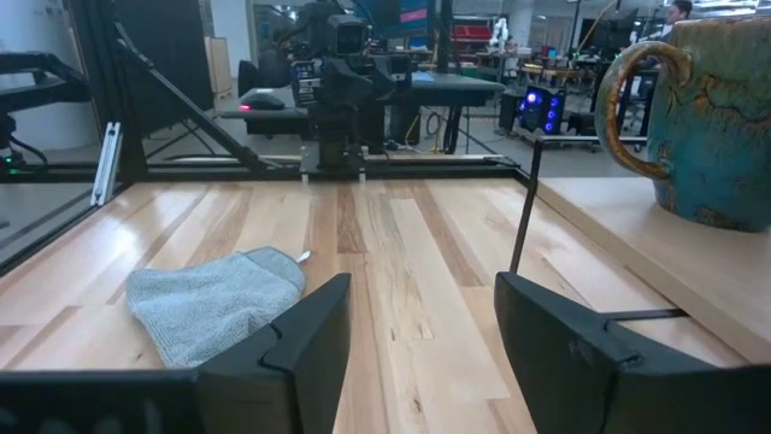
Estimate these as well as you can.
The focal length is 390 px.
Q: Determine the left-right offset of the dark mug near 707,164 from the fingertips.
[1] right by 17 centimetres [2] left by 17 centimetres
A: [1] right by 17 centimetres
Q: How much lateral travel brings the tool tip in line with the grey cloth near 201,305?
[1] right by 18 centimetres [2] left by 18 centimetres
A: [2] left by 18 centimetres
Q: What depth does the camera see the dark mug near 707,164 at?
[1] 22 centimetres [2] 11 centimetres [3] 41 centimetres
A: [1] 22 centimetres
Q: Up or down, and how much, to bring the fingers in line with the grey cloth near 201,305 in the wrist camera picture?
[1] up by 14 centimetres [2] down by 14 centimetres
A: [2] down by 14 centimetres
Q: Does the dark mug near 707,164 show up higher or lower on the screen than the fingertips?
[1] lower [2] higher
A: [2] higher
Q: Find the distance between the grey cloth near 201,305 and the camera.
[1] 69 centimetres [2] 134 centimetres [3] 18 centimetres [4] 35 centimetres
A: [4] 35 centimetres
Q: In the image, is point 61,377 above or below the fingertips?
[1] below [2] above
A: [1] below
